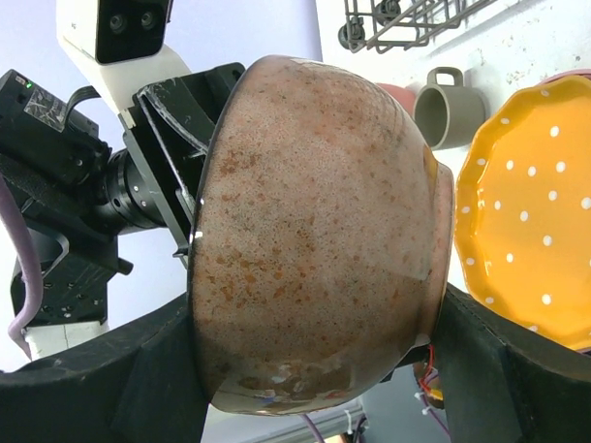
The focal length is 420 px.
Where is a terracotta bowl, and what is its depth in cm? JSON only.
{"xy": [322, 237], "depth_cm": 10.2}
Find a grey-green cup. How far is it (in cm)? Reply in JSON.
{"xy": [451, 115], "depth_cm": 40.0}
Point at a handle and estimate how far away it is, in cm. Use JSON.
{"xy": [445, 70], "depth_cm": 43.1}
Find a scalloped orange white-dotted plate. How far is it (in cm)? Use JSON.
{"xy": [570, 188], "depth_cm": 29.5}
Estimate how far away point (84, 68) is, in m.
0.218
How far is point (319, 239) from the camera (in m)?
0.102
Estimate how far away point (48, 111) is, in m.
0.238
